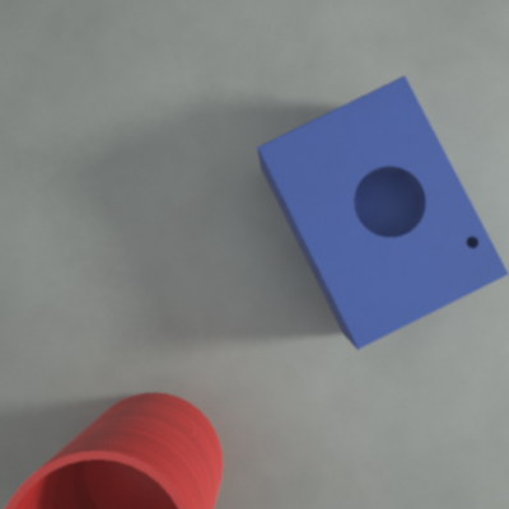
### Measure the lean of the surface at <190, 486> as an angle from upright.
0°

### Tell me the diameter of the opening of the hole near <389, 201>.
3.2cm

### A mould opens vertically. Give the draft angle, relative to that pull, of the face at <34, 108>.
90°

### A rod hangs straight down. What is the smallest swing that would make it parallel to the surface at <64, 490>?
0°

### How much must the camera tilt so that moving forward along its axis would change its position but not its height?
87°

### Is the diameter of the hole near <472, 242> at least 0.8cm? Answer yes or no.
no

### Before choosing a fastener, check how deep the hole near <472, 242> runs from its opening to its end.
1.0cm

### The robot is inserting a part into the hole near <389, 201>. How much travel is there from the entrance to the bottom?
1.7cm

